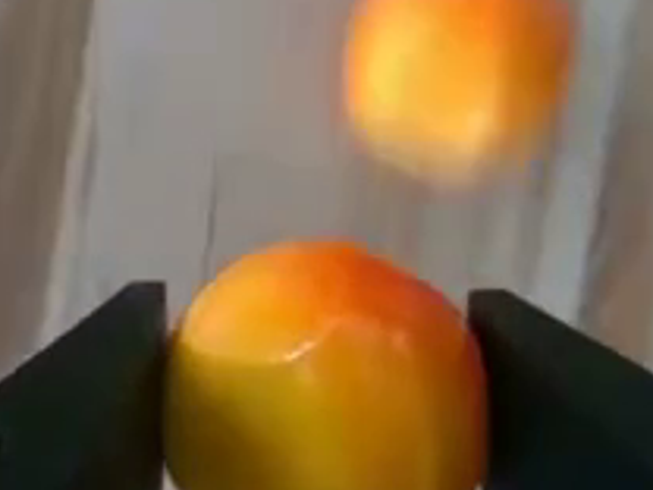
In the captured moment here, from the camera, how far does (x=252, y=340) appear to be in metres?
0.087

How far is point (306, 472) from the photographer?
0.085 m

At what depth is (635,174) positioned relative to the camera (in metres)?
0.173

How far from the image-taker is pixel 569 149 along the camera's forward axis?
16.9 centimetres

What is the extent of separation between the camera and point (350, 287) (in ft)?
0.293

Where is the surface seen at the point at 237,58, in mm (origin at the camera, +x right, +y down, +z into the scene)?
(-14, -29, 154)

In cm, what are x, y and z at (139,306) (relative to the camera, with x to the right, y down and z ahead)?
(-1.9, 0.6, 10.1)

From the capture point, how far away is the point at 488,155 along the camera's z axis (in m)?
0.145

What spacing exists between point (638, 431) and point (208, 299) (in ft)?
0.124

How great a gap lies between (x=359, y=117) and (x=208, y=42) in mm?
26

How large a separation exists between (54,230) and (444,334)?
0.080m

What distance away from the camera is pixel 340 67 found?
0.158 metres

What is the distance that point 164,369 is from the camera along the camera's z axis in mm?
93

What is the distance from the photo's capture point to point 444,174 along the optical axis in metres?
0.165

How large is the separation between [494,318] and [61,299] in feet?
0.254

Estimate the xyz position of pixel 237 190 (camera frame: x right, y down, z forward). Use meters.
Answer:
(-0.014, -0.009, 0.157)

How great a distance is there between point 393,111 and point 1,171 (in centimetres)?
5.8
